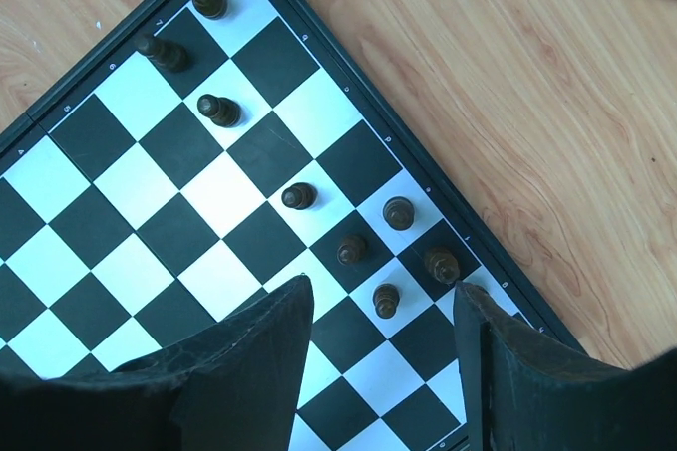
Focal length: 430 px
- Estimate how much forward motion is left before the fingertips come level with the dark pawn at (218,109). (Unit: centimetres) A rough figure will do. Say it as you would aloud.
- Ten centimetres
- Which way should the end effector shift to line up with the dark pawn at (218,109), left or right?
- Left
